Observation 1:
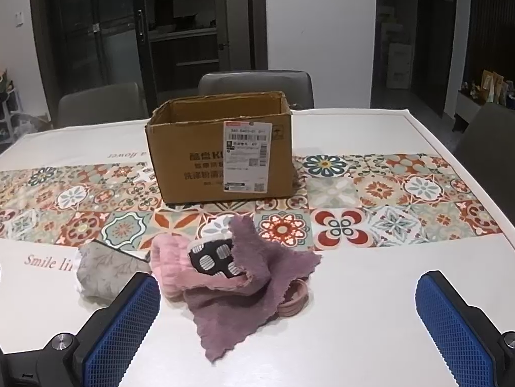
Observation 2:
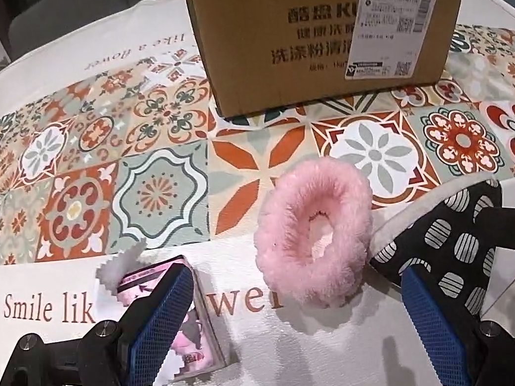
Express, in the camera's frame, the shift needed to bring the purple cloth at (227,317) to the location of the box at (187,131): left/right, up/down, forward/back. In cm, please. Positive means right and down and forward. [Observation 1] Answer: (-8.4, -22.7, 13.0)
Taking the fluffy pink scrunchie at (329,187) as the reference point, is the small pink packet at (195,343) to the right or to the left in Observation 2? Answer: left
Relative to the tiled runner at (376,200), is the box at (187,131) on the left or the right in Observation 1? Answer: left
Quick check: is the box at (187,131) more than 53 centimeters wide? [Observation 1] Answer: no
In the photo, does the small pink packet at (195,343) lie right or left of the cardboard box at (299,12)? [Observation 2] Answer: left
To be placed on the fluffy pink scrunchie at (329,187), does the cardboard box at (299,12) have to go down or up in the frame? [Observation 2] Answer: down
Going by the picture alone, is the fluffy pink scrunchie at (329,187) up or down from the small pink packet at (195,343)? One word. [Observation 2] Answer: up
